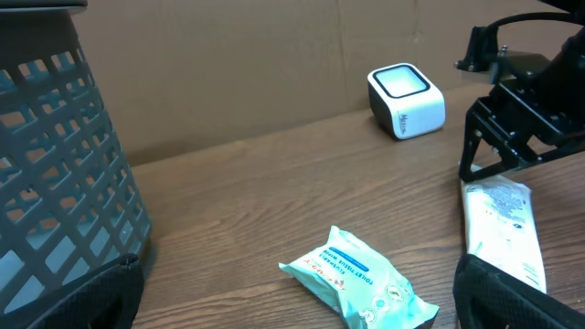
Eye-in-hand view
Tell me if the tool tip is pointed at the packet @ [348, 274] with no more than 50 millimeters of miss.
No
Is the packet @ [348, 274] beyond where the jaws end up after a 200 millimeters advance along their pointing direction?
No
